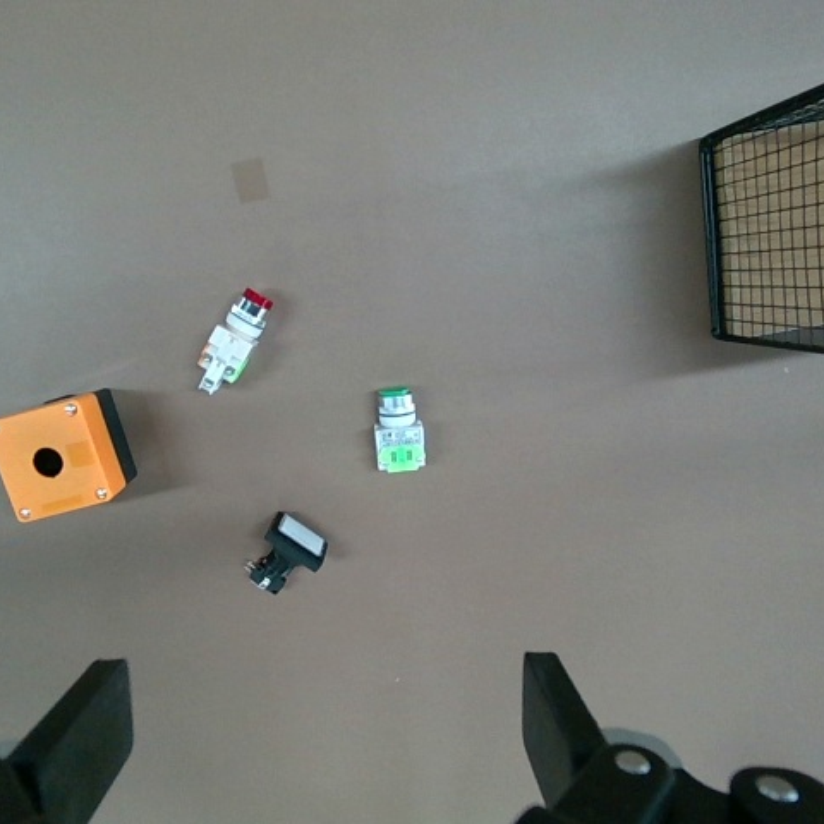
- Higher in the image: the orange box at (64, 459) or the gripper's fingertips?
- In the image, the orange box at (64, 459) appears higher than the gripper's fingertips.
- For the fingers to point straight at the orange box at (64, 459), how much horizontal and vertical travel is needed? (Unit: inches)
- To point right at the orange box at (64, 459), I need to shift 8.3 inches left and 0.3 inches up.
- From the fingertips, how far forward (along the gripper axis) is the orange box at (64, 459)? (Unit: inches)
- Depth-wise, along the approach, the orange box at (64, 459) lies in front of the fingers by 12.2 inches.
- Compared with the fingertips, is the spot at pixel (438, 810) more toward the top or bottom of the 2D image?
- The spot at pixel (438, 810) is nearer the bottom of the 2D image than the fingertips.
